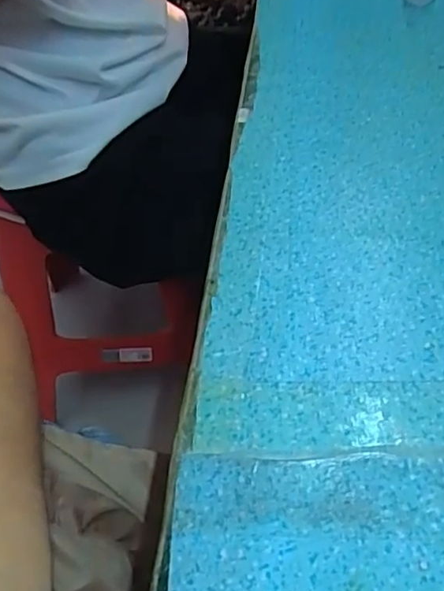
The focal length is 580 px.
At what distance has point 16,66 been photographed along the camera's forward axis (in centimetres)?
54.9

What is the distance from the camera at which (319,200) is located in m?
0.324

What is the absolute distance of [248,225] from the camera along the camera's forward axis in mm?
313

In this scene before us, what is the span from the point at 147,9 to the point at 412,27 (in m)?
0.316

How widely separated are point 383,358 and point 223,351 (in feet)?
0.235

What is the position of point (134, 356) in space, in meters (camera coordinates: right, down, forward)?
(-0.132, 0.094, 0.911)

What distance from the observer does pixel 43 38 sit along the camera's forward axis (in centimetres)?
54.9

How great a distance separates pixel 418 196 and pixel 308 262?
0.081 m

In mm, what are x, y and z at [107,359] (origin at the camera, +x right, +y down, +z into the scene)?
(-173, 99, 914)

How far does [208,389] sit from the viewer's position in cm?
24.9

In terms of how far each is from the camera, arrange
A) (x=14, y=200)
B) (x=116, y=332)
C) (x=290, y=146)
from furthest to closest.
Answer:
(x=116, y=332), (x=14, y=200), (x=290, y=146)

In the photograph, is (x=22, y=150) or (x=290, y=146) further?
(x=22, y=150)

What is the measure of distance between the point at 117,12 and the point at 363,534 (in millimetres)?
557

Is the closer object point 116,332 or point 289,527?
point 289,527

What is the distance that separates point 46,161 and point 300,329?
0.380m

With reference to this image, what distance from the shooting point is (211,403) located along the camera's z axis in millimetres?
246

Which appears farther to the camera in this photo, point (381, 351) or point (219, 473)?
point (381, 351)

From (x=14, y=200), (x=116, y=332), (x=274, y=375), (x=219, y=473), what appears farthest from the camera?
(x=116, y=332)

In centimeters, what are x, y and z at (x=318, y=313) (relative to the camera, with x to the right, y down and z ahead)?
(4.6, 0.8, 27.3)

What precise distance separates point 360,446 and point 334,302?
74mm

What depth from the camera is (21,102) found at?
556 mm

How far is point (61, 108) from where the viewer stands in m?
0.558

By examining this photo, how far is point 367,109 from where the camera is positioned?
378mm
